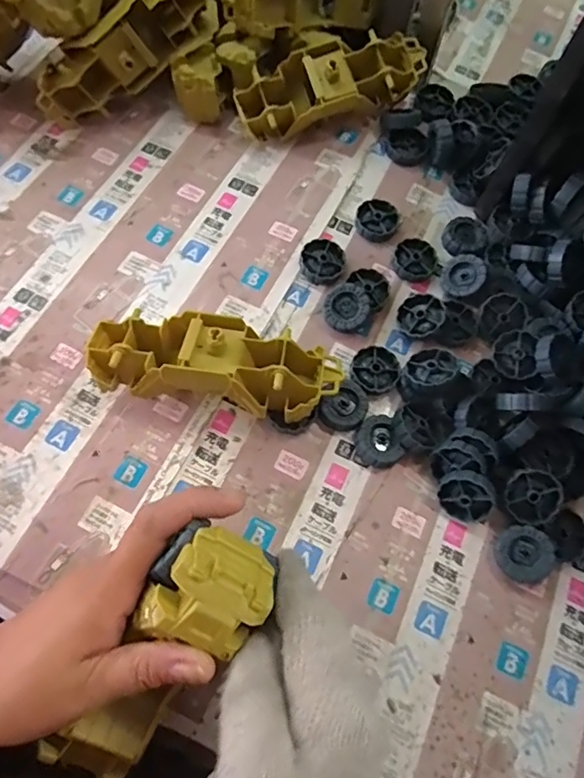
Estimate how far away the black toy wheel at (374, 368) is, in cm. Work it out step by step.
Endpoints: (349, 370), (400, 370)
True span: about 4.1 cm
Apparent span = 400 - 349 = 51 px
Focal length: about 520 px
Depth = focal length * true span / apparent span = 520 * 4.1 / 51 = 41.8 cm
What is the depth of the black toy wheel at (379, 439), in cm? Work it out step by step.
Endpoints: (379, 415), (379, 469)
True span: about 4.0 cm
Apparent span = 469 - 415 = 54 px
Depth = focal length * true span / apparent span = 520 * 4.0 / 54 = 38.5 cm
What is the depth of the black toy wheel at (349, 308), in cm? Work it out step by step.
Endpoints: (346, 282), (346, 333)
True span: about 4.2 cm
Apparent span = 333 - 282 = 51 px
Depth = focal length * true span / apparent span = 520 * 4.2 / 51 = 42.8 cm
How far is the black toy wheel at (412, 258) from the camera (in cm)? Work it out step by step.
Endpoints: (392, 260), (438, 260)
True span: about 4.0 cm
Apparent span = 438 - 392 = 46 px
Depth = focal length * true span / apparent span = 520 * 4.0 / 46 = 45.2 cm
